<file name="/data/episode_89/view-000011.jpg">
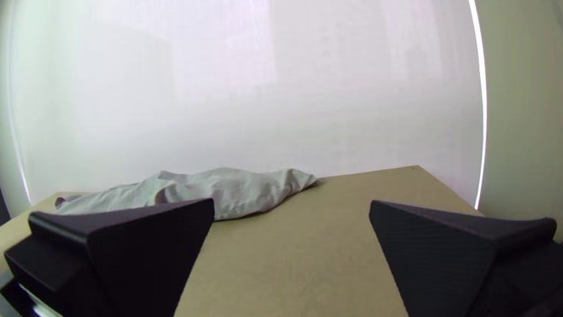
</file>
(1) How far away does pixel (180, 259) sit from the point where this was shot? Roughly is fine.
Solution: about 8 cm
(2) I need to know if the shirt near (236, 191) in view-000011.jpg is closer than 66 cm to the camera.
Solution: yes
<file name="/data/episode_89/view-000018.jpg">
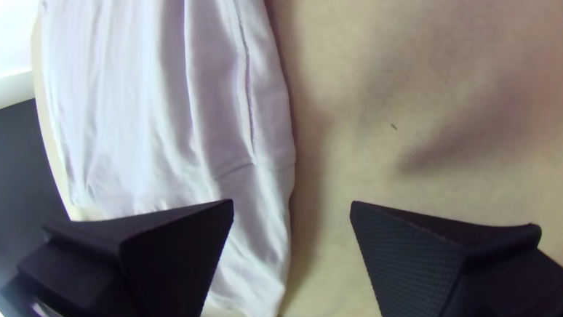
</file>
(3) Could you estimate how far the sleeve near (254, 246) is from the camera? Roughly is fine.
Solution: about 17 cm
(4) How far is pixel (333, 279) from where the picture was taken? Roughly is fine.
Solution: about 16 cm
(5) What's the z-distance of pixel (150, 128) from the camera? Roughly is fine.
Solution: about 19 cm
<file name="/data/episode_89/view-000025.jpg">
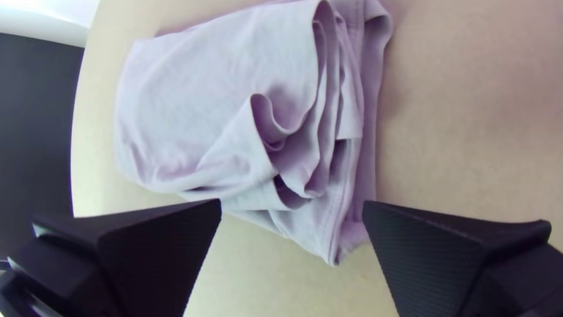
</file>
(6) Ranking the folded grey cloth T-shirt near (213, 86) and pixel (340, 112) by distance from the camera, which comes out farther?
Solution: the folded grey cloth T-shirt near (213, 86)
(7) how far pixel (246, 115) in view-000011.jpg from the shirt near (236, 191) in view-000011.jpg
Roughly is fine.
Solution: about 20 cm
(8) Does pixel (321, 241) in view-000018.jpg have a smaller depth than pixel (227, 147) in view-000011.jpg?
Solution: yes
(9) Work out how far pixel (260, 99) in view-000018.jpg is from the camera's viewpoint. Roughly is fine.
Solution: about 13 cm
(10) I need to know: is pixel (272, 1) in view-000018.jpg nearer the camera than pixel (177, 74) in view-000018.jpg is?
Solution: yes
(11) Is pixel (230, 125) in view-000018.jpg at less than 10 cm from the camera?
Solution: no
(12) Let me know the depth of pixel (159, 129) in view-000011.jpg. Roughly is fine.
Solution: about 60 cm
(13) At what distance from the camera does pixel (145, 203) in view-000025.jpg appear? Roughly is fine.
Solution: about 32 cm
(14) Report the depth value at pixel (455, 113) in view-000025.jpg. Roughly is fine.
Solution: about 15 cm
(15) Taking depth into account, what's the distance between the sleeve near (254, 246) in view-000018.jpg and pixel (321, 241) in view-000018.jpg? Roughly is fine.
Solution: about 5 cm
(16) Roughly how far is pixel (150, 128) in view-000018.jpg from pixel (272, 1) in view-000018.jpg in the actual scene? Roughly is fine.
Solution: about 14 cm
